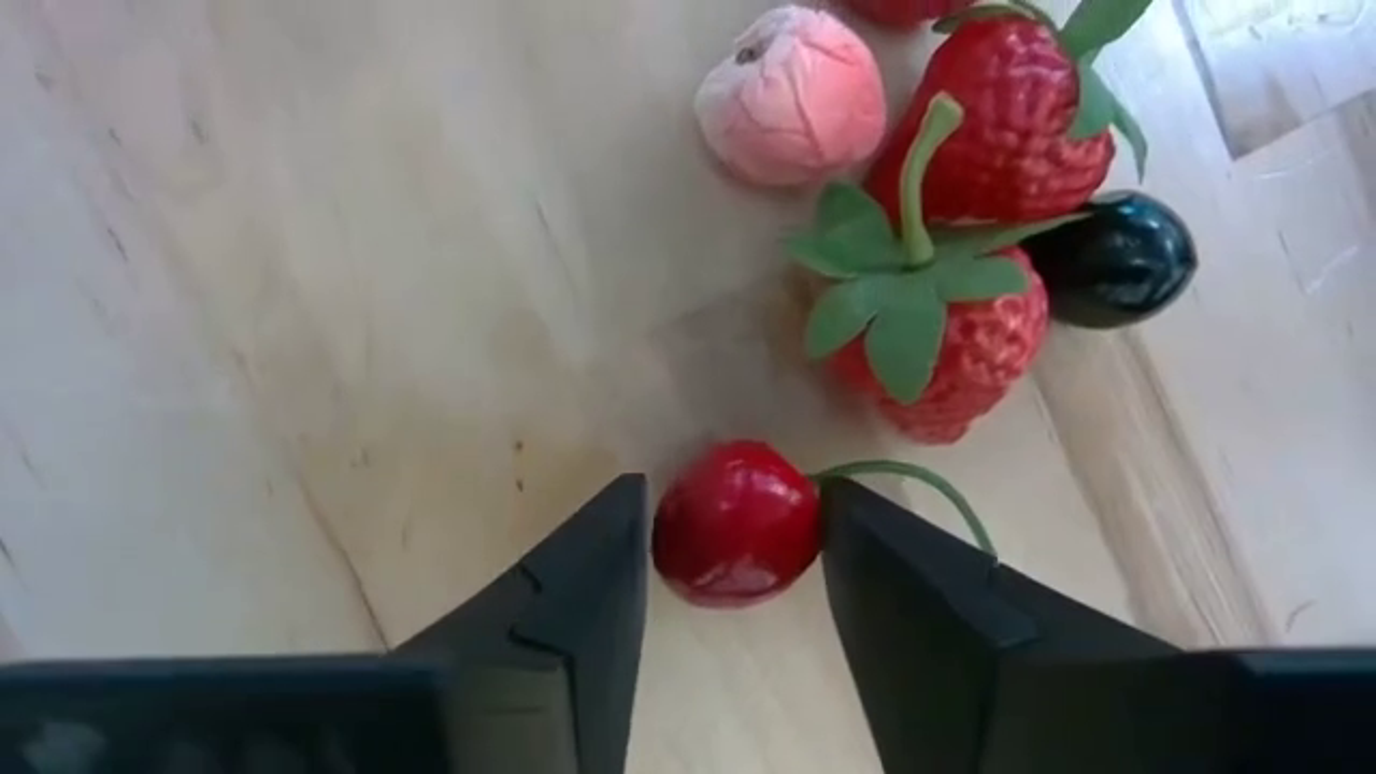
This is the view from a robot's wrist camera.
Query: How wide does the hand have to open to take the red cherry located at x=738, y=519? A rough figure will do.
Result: 1 inch.
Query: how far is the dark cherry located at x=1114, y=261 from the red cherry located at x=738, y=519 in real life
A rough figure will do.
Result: 3 inches.
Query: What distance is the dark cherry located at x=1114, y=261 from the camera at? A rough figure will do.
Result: 4 inches.
